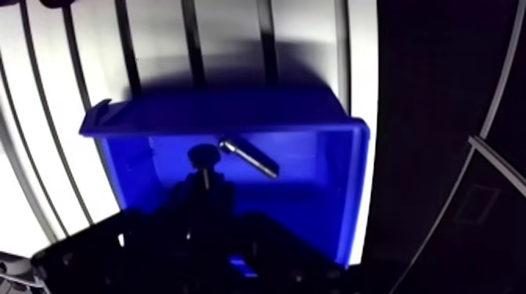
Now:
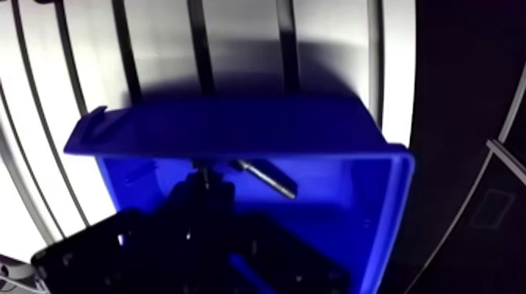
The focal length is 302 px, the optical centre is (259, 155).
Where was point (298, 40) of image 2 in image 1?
[276, 40]
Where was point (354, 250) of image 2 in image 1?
[331, 221]
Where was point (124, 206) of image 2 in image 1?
[126, 190]
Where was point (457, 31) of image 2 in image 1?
[437, 31]
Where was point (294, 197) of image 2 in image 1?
[276, 177]
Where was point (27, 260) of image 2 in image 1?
[26, 256]
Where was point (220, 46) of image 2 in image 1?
[210, 45]
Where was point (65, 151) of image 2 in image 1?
[80, 132]
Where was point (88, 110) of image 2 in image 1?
[92, 104]
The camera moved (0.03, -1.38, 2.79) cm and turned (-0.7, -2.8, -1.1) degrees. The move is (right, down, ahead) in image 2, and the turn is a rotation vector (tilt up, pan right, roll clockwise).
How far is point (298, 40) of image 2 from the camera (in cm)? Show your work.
Same point in image 1: (276, 40)
Lens distortion: too large to triangulate
Depth by eye: about 15.6 cm
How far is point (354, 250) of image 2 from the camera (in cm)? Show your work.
Same point in image 1: (331, 221)
Lens distortion: too large to triangulate
Depth by eye: about 17.2 cm
